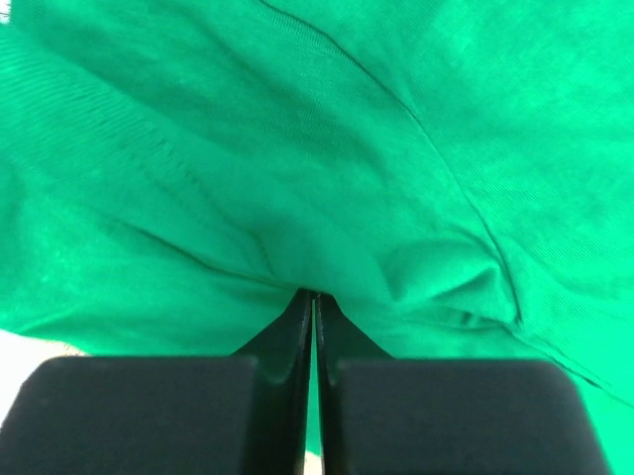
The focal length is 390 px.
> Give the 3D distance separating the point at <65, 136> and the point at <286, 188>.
My estimate is 77 mm.
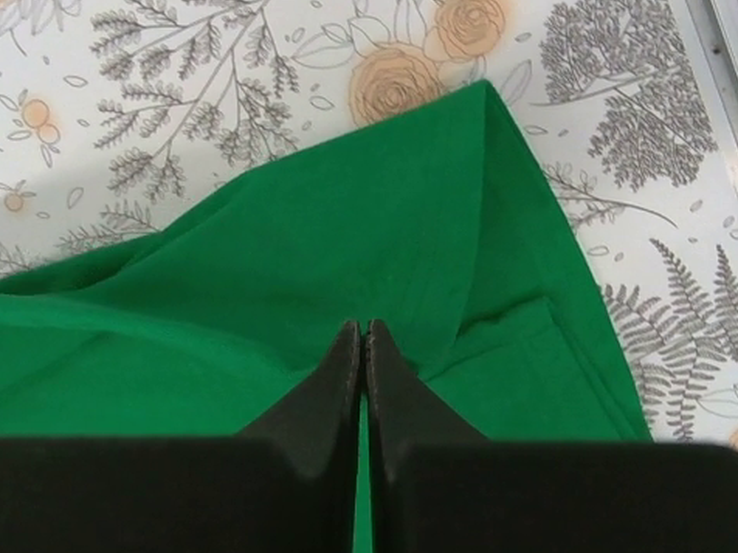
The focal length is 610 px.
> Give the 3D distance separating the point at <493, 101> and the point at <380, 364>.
My estimate is 164 mm.
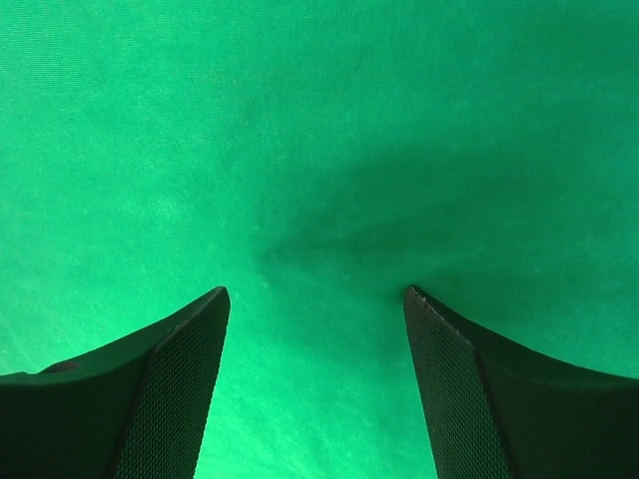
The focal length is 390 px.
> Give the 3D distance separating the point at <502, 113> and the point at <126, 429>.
My estimate is 119 mm.
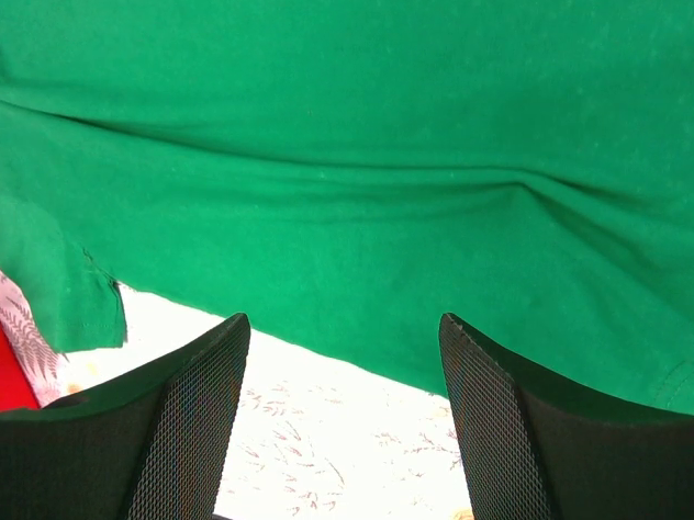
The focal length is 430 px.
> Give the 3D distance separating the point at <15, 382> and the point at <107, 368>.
My estimate is 161 mm.
